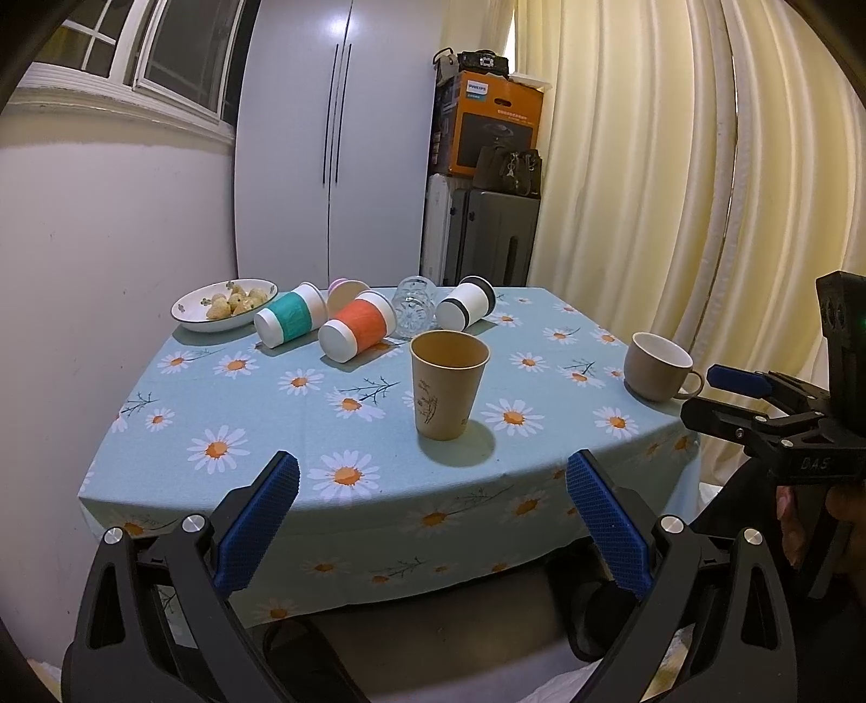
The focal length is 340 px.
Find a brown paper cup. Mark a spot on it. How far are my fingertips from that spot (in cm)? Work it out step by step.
Where the fingertips would meet: pixel (433, 449), depth ≈ 13.1 cm
Brown paper cup: pixel (437, 409), depth ≈ 29.2 cm
Ahead = object depth - fingertip depth = 29.2 - 13.1 = 16.1 cm
Right of the fingertips ≈ 0.3 cm
Down from the fingertips ≈ 0.6 cm
Distance = sqrt(ahead^2 + right^2 + down^2) = sqrt(16.1^2 + 0.3^2 + 0.6^2) = 16.1 cm
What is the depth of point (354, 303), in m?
0.427
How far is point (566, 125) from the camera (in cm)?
106.5
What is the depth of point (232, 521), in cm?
6.6
